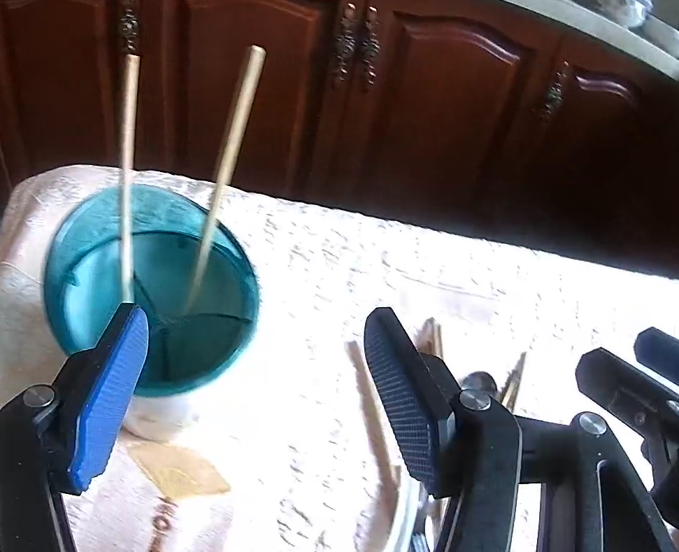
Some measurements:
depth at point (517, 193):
933 mm.
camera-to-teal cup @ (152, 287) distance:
260 mm.
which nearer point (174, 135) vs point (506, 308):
Point (506, 308).
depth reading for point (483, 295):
399 mm.
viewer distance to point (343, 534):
260 mm.
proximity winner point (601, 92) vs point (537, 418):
Point (537, 418).
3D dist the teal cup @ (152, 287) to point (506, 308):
317 mm.
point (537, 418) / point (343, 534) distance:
203 mm.
